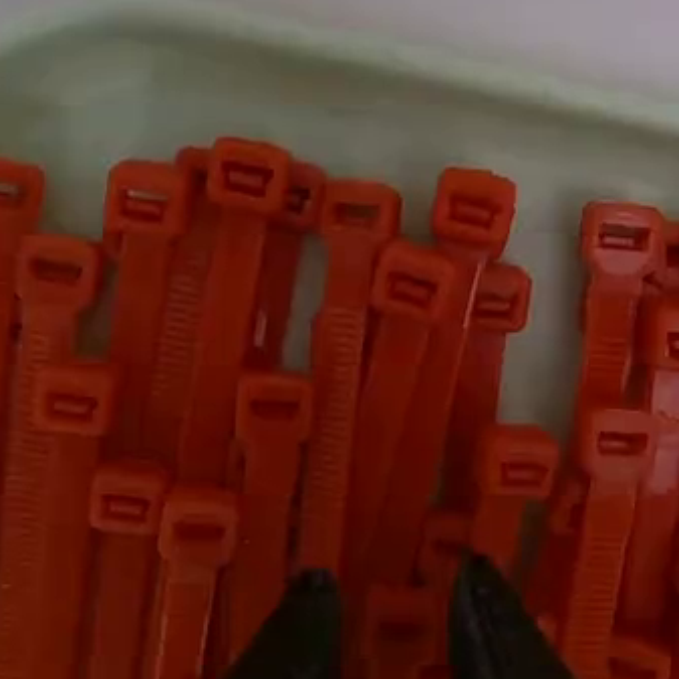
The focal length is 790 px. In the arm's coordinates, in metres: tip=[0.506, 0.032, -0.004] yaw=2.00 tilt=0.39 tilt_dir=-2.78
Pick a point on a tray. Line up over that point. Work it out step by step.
Tray: at (83, 89)
Where the gripper would land: (396, 579)
Gap right in the picture: about -0.038 m
Gap up in the picture: about 0.063 m
Picture right, in the arm's axes = (cos(yaw), sin(yaw)) = (cos(2.00), sin(2.00)) = (-0.416, 0.909)
Picture up, in the arm's axes = (-sin(yaw), cos(yaw)) = (-0.909, -0.416)
Move = gap right * picture right + gap up * picture up = -0.038 * (-0.416, 0.909) + 0.063 * (-0.909, -0.416) = (-0.041, -0.061) m
Target = tip + move = (0.506, 0.032) + (-0.041, -0.061) = (0.465, -0.029) m
Length of the move = sqrt((-0.041)^2 + (-0.061)^2) = 0.073 m
Lined up to begin with (within 0.02 m)? 0.073 >= 0.02, so no
